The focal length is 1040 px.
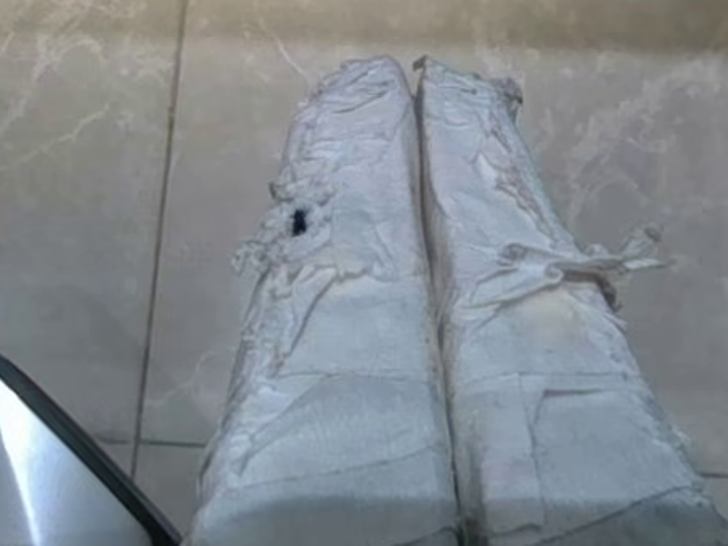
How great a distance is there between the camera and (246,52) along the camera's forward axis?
816 millimetres

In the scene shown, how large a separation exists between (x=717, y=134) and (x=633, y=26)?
4.27 inches

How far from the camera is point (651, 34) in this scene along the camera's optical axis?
821 mm

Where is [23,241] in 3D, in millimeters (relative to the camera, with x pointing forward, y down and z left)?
(783, -26, 262)

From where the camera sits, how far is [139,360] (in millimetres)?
763

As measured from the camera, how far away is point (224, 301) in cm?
77.5

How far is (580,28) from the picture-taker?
82.2 centimetres

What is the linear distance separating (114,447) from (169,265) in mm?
137

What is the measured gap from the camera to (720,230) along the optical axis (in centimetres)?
78.5

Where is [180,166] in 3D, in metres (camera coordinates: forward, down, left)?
(0.796, -0.085, 0.144)

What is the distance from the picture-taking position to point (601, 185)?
2.604 feet

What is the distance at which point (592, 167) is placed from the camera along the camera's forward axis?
0.796 m

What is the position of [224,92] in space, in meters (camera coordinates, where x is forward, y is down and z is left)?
(0.809, -0.146, 0.112)

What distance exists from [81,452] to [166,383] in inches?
8.76

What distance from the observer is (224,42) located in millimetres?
818

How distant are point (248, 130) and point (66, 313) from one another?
7.72 inches
